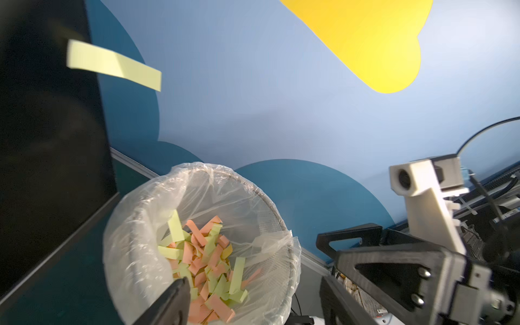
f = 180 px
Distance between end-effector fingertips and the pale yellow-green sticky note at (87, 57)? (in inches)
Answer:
8.1 inches in a straight line.
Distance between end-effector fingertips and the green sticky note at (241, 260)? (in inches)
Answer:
12.1 inches in a straight line.
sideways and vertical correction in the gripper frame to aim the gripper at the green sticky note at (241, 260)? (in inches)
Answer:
Go 1.3 inches left and 9.2 inches down.
